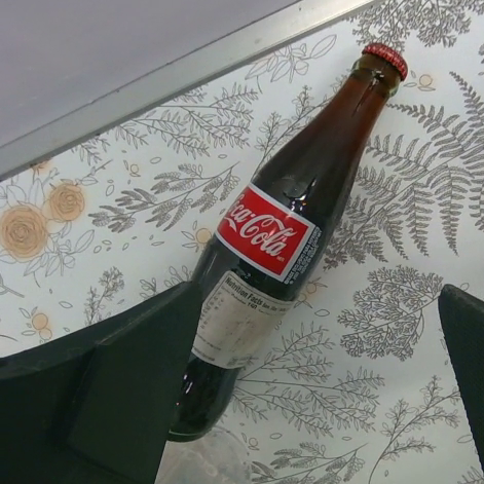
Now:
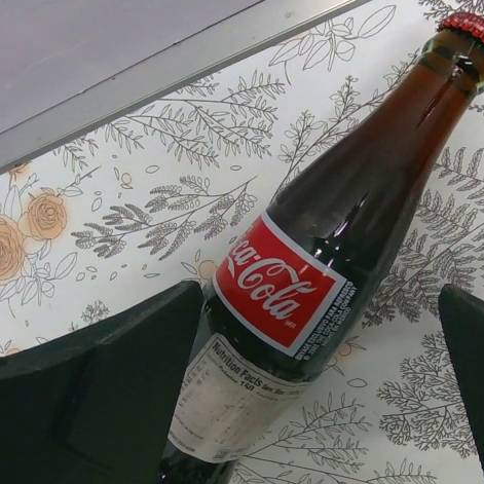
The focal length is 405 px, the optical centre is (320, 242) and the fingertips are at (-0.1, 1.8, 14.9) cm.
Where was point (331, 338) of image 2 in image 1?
[306, 267]
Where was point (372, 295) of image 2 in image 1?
[330, 244]
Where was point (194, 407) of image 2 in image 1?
[213, 326]
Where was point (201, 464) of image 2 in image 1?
[219, 371]
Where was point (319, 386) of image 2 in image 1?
[293, 318]
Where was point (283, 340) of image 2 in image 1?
[276, 270]
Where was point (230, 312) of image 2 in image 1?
[236, 255]
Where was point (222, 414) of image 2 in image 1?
[234, 329]
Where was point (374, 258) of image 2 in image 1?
[330, 210]
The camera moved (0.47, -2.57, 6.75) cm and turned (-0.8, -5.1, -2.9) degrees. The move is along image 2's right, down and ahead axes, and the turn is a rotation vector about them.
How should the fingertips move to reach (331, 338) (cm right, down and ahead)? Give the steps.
In image 1: (306, 267)
Lens distortion: small
With the camera's turn undone = (306, 267) rotated by (0.8, 5.1, 2.9) degrees = (341, 262)
Parallax in y = 262 − 338 = -76 px
Pixels from centre = 262 − 242 = 20 px
Depth = (focal length × move down − pixels from centre × move ahead) ÷ parallax = (405 × (-2.57) − 20 × 6.75) ÷ (-76) = (-1040.85 − 135) ÷ (-76) = -1175.85 ÷ (-76) = 15.5 cm
Right of the camera = (x − centre x) × depth ÷ focal length = (331 − 320) × 15.5 ÷ 405 = 0.4 cm
Down from the camera = (y − centre y) × depth ÷ focal length = (338 − 242) × 15.5 ÷ 405 = 3.7 cm
From the fingertips = (right, down, depth) − fingertips = (0.4, 3.7, 15.5) − (-0.1, 1.8, 14.9) = (0.5, 1.9, 0.6) cm
If I closed now, would that point be between the fingertips? maybe
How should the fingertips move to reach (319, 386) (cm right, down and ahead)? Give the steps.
In image 1: (293, 318)
Lens distortion: small
With the camera's turn undone = (293, 318) rotated by (0.8, 5.1, 2.9) degrees = (325, 311)
Parallax in y = 311 − 386 = -75 px
Pixels from centre = 311 − 242 = 69 px
Depth = (focal length × move down − pixels from centre × move ahead) ÷ parallax = (405 × (-2.57) − 69 × 6.75) ÷ (-75) = (-1040.85 − 465.75) ÷ (-75) = -1506.6 ÷ (-75) = 20.1 cm
Right of the camera = (x − centre x) × depth ÷ focal length = (319 − 320) × 20.1 ÷ 405 = 0.0 cm
Down from the camera = (y − centre y) × depth ÷ focal length = (386 − 242) × 20.1 ÷ 405 = 7.1 cm
From the fingertips = (right, down, depth) − fingertips = (0.0, 7.1, 20.1) − (-0.1, 1.8, 14.9) = (0.1, 5.3, 5.2) cm
If I closed now, would that point be between the fingertips? no
